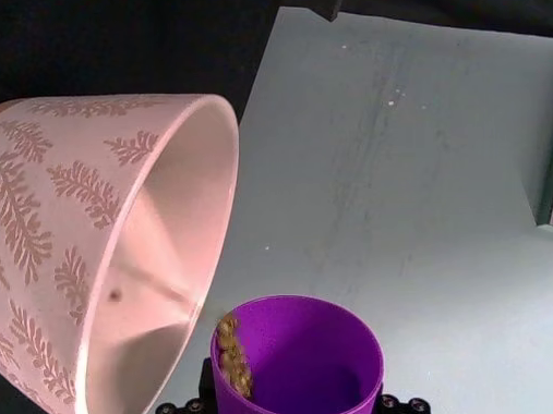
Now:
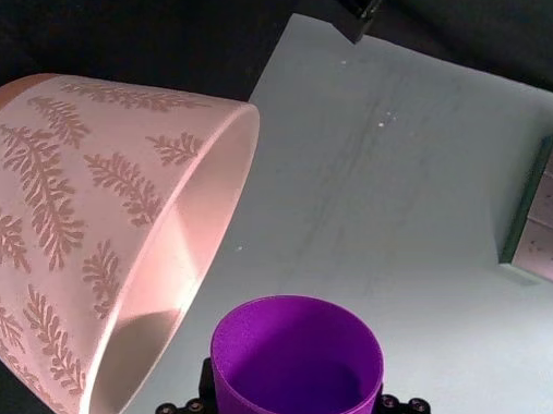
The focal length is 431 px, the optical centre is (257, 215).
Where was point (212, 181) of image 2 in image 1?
[203, 181]
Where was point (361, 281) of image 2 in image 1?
[394, 264]
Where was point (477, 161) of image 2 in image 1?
[497, 124]
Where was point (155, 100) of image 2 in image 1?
[115, 106]
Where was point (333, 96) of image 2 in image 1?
[337, 82]
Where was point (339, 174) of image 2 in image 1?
[356, 160]
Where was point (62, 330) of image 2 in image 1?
[46, 341]
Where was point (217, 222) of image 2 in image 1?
[216, 221]
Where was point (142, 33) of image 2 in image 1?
[114, 47]
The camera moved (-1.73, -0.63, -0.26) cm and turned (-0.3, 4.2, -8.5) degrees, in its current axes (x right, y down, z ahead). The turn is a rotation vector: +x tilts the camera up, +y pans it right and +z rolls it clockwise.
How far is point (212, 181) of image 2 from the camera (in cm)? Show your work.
In image 1: (203, 181)
Lens distortion: small
Without the rotation = (203, 181) rotated by (0.3, -4.2, 8.5) degrees = (177, 168)
Shift in x = 177 − 212 = -35 px
Pixels from centre = 177 − 257 = -80 px
Depth = (focal length × move right − pixels from centre × move ahead) ÷ shift = (431 × (-1.73) − (-80) × (-0.26)) ÷ (-35) = (-745.63 − 20.8) ÷ (-35) = -766.43 ÷ (-35) = 21.9 cm
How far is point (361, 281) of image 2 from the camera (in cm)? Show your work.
In image 1: (394, 264)
Lens distortion: small
Without the rotation = (394, 264) rotated by (0.3, -4.2, 8.5) degrees = (352, 278)
Shift in x = 352 − 361 = -9 px, too small to triangulate
Estimated depth ≈ 76.1 cm
